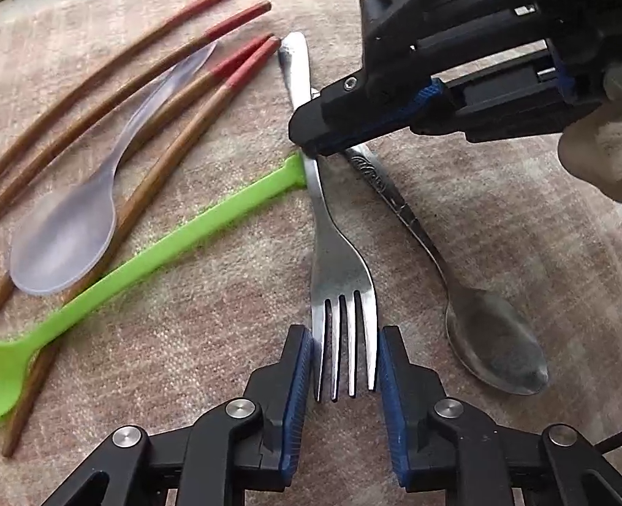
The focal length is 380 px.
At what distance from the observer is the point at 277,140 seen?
0.155 m

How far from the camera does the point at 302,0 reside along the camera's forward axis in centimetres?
20.2

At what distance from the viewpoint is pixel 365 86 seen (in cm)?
11.3

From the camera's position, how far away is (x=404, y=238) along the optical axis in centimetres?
14.8

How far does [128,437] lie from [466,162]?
17.6 cm

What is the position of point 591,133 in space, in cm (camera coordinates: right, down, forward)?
(6.8, -2.9, 7.0)

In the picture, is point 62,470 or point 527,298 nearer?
point 62,470

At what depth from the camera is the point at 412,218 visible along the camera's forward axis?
0.150 meters

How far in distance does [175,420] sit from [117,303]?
43 millimetres

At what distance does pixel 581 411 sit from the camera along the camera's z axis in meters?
0.132

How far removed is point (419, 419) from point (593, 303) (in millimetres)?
146

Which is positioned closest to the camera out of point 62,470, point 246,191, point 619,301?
point 62,470

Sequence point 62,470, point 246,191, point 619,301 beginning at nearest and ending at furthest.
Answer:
point 62,470 → point 246,191 → point 619,301

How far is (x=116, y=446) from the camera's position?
66mm

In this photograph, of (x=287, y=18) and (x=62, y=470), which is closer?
(x=62, y=470)

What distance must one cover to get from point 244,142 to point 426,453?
0.433ft

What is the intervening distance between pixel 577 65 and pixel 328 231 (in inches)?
4.02

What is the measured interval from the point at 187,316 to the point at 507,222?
0.476 ft

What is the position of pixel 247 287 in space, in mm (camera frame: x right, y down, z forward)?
(-22, 12, 129)

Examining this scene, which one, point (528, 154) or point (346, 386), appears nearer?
point (346, 386)

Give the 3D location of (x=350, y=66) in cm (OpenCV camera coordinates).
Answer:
(2.0, -9.9, 18.2)

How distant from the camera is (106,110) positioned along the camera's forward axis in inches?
5.49

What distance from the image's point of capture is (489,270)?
0.149m
